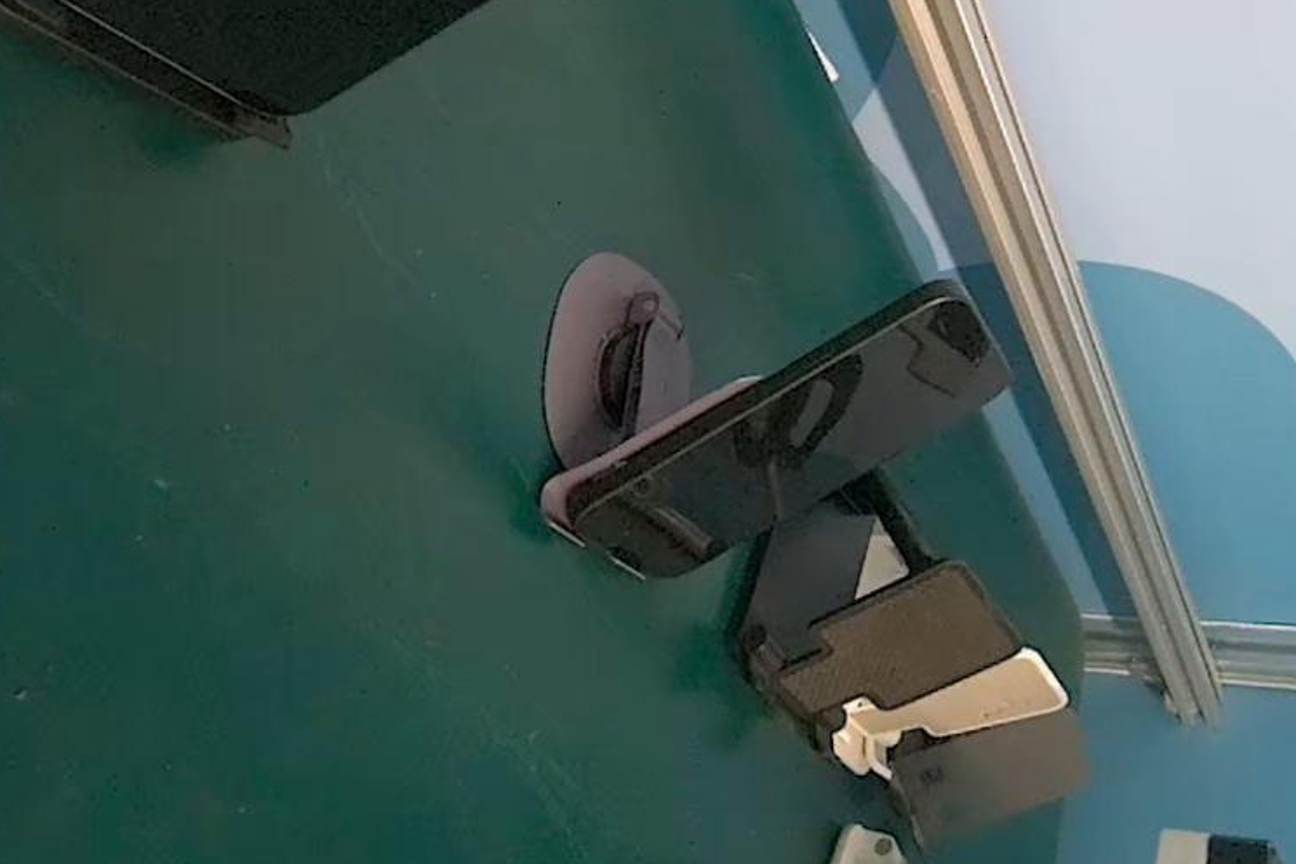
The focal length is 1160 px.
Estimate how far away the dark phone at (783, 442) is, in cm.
37.2
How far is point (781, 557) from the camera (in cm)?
48.9
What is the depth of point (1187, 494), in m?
0.77
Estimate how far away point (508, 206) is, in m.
0.37
